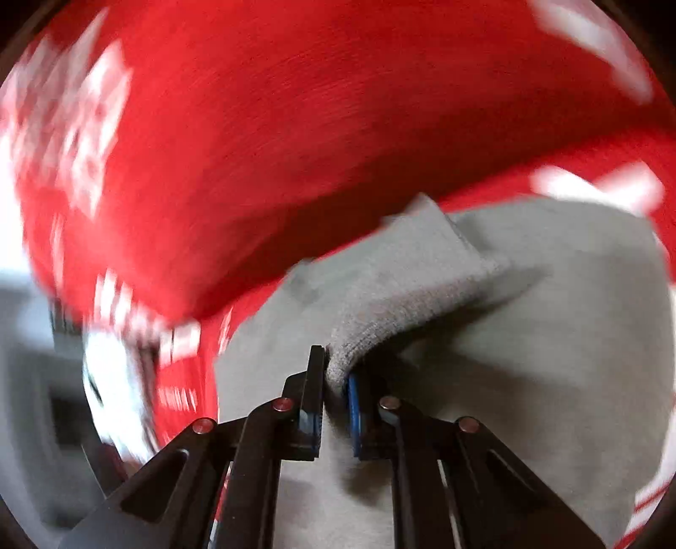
Less than 8 in between the lens and the grey garment at (x=528, y=338)? (yes/no) Answer: Yes
Now find how far the grey garment at (x=528, y=338) is from the spot at pixel (x=308, y=89). Answer: 6.8 in
Compare the spot at pixel (x=148, y=376) with the spot at pixel (x=206, y=104): which one is closer to the camera? Answer: The spot at pixel (x=206, y=104)
distance from camera to the spot at pixel (x=308, y=89)? Answer: 4.4 in
